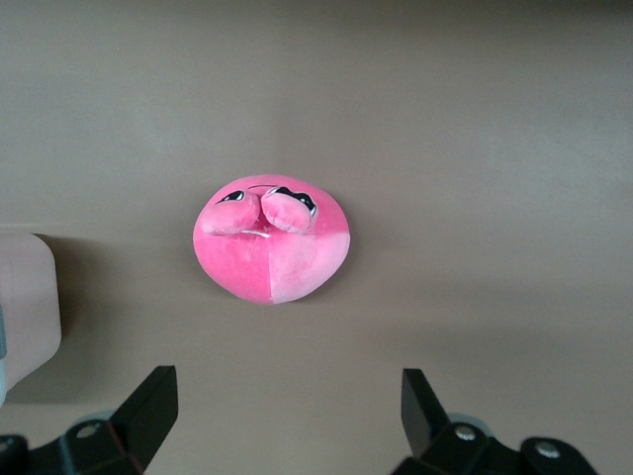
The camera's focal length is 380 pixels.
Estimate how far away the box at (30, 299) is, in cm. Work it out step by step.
True span ≈ 18.3 cm
Endpoints: (30, 234), (30, 373)
Apparent span = 373 − 234 = 139 px
Distance = focal length × true span / apparent span = 380 × 18.3 / 139 = 50.0 cm
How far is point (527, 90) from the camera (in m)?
0.51
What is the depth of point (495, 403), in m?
0.56
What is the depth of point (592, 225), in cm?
52.5
